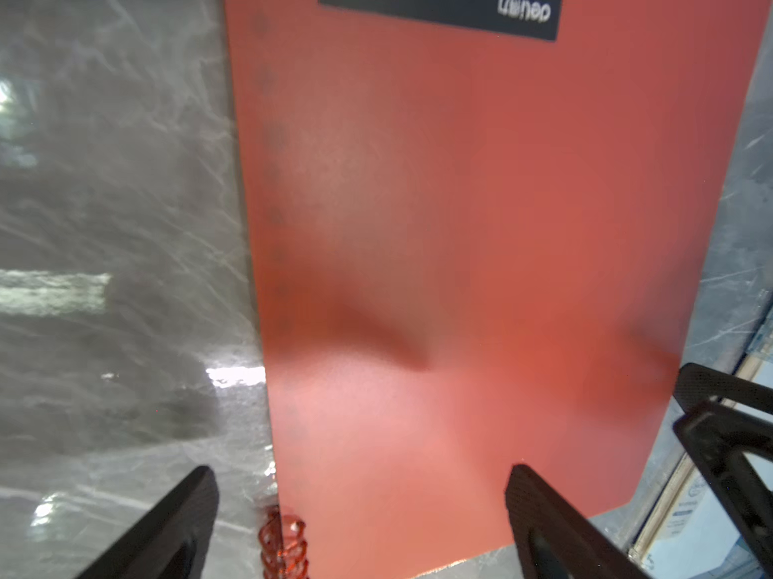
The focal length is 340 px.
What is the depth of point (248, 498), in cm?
12.0
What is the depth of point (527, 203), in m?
0.117
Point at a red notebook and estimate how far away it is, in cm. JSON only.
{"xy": [482, 179], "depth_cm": 10.8}
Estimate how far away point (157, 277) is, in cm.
8.7
